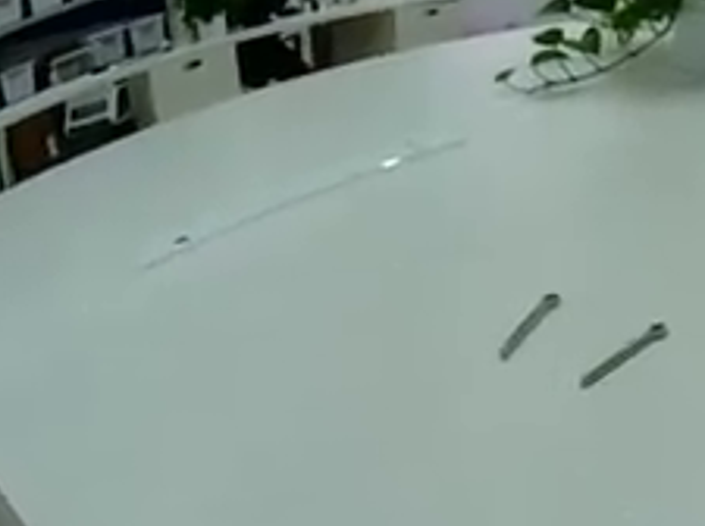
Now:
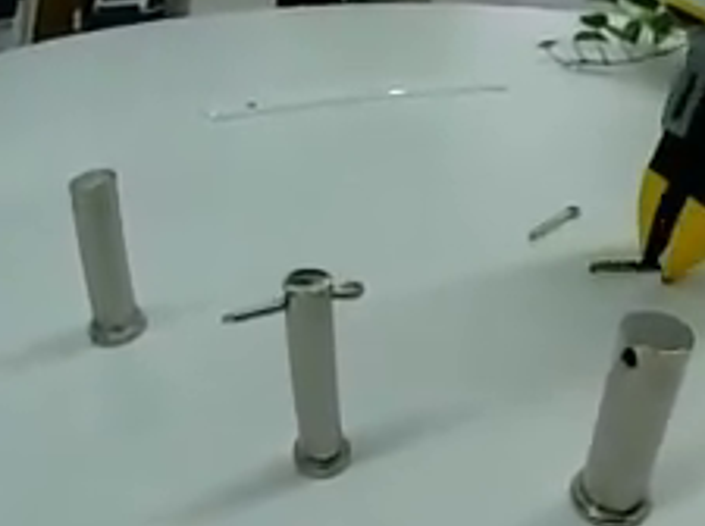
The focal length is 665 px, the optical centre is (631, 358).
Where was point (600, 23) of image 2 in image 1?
[555, 39]
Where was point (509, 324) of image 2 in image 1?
[484, 503]
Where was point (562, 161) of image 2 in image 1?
[533, 225]
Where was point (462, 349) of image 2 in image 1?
out of view
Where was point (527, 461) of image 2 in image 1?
out of view
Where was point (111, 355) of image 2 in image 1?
out of view
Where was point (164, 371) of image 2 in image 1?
out of view
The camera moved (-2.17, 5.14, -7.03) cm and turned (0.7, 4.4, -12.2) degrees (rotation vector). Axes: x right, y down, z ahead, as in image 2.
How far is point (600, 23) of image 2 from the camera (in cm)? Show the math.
In image 1: (555, 39)
Lens distortion: too large to triangulate
Estimated depth ≈ 75.0 cm
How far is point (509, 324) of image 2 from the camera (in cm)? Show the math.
In image 1: (484, 503)
Lens distortion: small
Corrected for the turn = (484, 503) rotated by (-0.7, -4.4, 12.2) degrees = (400, 474)
Shift in y = 474 - 324 = 150 px
Pixels from centre = 474 - 358 = 116 px
Depth = (focal length × move down - pixels from centre × move ahead) / shift = (665 × 5.14 - 116 × (-7.03)) / 150 = (3418.1 - (-815.48)) / 150 = 4233.58 / 150 = 28.2 cm
